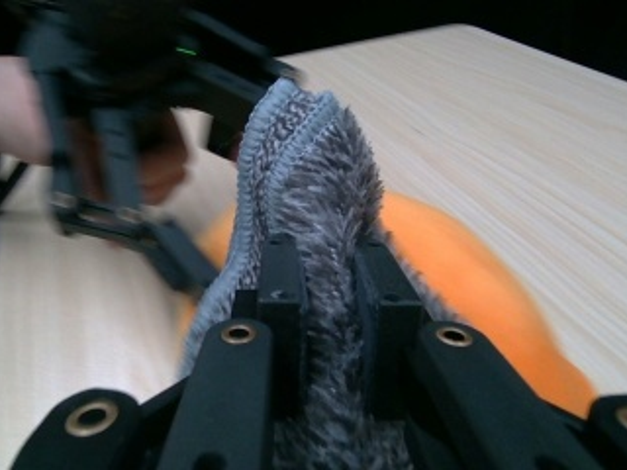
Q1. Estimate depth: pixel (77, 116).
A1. roughly 160 mm

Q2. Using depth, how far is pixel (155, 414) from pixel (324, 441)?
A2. roughly 31 mm

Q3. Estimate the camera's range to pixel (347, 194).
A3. roughly 96 mm

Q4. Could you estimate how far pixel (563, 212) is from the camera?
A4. roughly 306 mm

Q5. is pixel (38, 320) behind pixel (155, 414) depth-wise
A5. yes

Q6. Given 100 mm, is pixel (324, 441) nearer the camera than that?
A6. yes

